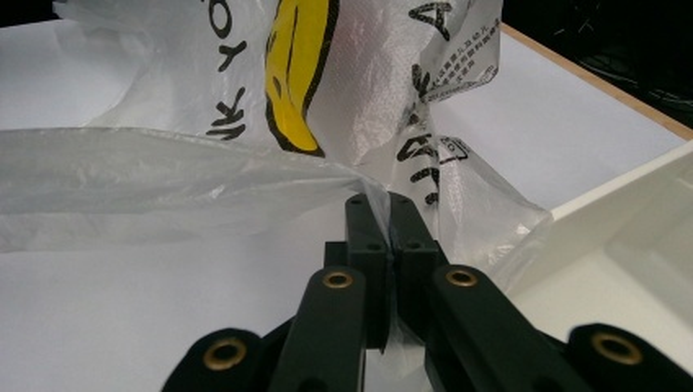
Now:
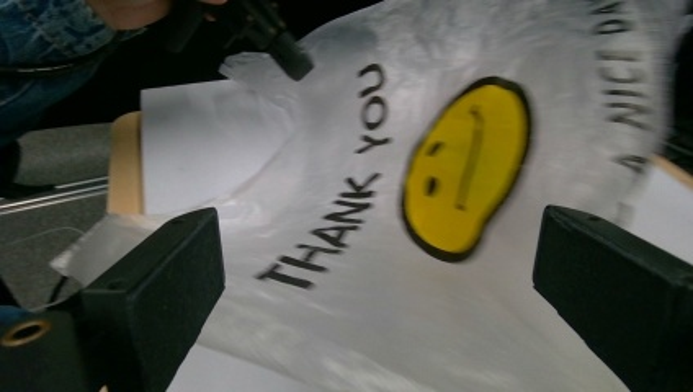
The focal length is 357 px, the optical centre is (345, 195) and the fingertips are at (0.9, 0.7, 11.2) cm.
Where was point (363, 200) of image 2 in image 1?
[236, 122]
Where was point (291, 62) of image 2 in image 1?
out of view
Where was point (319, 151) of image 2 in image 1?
[183, 78]
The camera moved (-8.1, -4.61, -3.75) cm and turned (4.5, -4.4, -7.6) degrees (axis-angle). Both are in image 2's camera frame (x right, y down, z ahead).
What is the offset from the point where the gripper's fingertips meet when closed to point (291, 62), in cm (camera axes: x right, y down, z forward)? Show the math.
Match in image 1: out of view, so can't triangulate
Depth: about 32.1 cm
Right of the camera = (x - centre x) * depth / focal length = (291 - 345) * 32.1 / 357 = -4.9 cm
Down from the camera = (y - centre y) * depth / focal length = (62 - 195) * 32.1 / 357 = -12.0 cm
From the fingertips = (right, down, depth) - fingertips = (-4.9, -12.0, 32.1) - (0.9, 0.7, 11.2) = (-5.8, -12.7, 20.9) cm
Between the fingers? no
